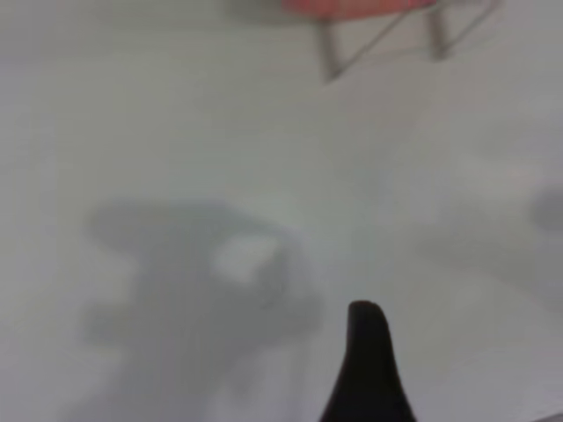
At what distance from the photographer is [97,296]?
36.3cm

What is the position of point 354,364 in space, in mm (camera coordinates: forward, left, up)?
(98, -12, -27)

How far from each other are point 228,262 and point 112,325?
0.287 feet

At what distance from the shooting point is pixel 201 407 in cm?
37.1

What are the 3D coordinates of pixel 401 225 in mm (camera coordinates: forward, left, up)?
(400, -85, -6)

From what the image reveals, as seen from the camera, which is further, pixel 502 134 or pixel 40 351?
pixel 502 134

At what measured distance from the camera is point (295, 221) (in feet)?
1.270

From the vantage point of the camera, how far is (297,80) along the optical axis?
39.0cm

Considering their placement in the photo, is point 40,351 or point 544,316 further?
point 544,316

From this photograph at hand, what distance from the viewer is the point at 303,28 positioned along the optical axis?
1.287ft

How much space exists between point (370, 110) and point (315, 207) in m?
0.083

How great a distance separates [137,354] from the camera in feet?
1.199

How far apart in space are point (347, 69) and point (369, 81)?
1.9cm

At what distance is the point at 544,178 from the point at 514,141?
3.8cm

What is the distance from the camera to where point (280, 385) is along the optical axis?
15.01 inches

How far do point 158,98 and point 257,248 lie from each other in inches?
4.92

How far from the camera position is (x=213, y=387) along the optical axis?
373 mm

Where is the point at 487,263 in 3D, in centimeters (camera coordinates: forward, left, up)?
(41.0, -15.1, -3.5)

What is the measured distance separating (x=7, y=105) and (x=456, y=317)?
34.8 centimetres

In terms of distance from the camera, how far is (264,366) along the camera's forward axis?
0.380 meters
